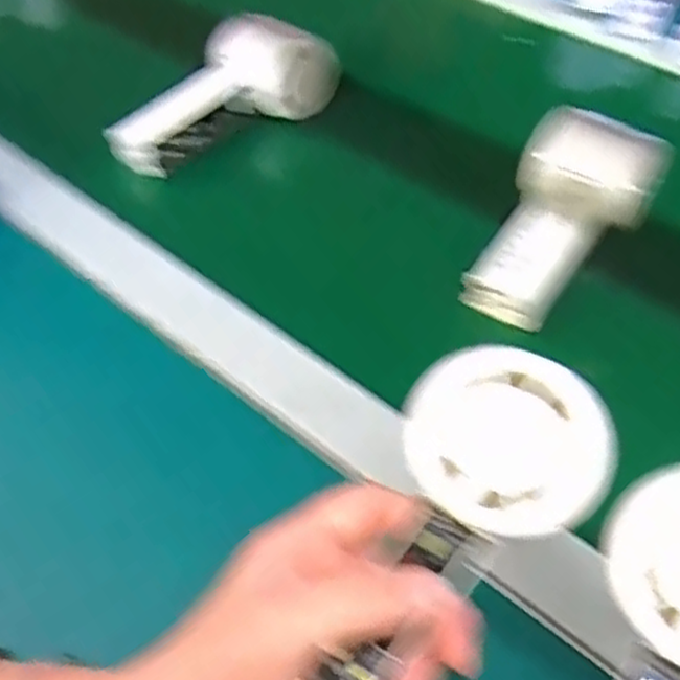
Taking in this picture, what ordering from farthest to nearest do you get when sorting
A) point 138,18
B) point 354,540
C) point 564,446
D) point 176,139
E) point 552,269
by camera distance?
point 138,18, point 176,139, point 552,269, point 354,540, point 564,446

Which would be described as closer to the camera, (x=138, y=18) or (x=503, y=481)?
(x=503, y=481)

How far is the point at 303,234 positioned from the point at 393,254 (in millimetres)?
97

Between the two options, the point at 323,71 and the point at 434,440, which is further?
the point at 323,71

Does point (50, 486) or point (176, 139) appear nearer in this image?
point (176, 139)

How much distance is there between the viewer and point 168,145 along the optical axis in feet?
1.761

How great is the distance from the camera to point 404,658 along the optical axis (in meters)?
0.274

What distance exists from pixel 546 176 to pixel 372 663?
12.81 inches

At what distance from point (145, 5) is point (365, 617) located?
39.97 inches

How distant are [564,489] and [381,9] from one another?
33.05 inches

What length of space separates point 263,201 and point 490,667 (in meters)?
0.387

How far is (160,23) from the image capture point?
1151 mm

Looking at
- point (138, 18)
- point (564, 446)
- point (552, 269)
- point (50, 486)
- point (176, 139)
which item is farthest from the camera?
point (138, 18)

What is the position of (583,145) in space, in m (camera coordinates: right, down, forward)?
(0.146, -0.117, 0.499)

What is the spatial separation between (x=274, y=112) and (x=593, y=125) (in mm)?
219

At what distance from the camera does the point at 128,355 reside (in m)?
0.562

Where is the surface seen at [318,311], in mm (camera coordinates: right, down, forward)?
(-18, -24, 688)

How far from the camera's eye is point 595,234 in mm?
471

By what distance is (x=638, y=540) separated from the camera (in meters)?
0.253

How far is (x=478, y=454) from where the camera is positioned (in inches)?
10.42

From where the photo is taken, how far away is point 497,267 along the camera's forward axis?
0.449 m

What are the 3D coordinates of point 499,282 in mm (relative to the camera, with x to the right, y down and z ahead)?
(87, -31, 449)

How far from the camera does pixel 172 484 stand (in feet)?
2.200
